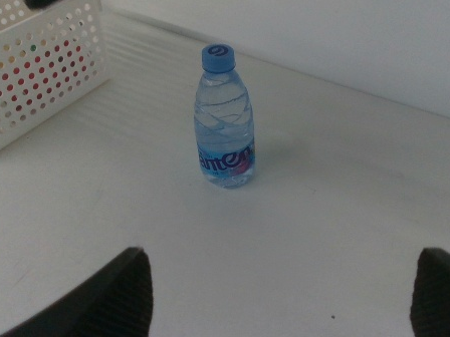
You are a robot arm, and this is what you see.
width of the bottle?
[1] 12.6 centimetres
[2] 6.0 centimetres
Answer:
2
